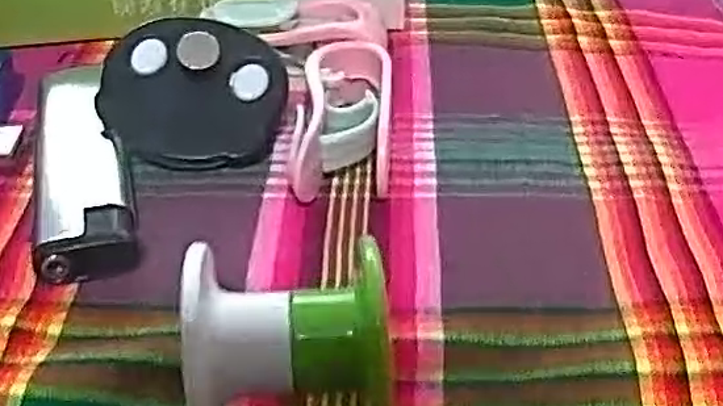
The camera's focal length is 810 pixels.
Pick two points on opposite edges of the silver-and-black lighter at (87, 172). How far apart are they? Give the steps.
True size ≈ 2.1 cm
Opposite edges: (35, 182), (123, 167)
Apparent size = √((123 - 35)² + (182 - 167)²) = 89 px
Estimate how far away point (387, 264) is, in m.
0.16
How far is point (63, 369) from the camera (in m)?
0.15
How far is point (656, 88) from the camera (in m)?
0.21
